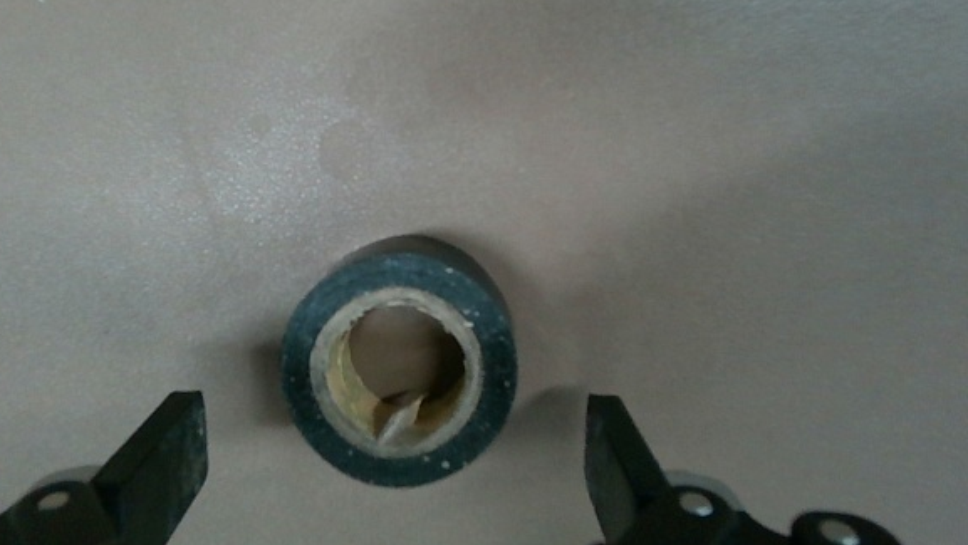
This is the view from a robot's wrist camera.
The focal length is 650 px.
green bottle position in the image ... Not in this picture.
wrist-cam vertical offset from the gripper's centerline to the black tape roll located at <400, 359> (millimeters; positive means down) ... -23
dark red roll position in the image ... Not in view.
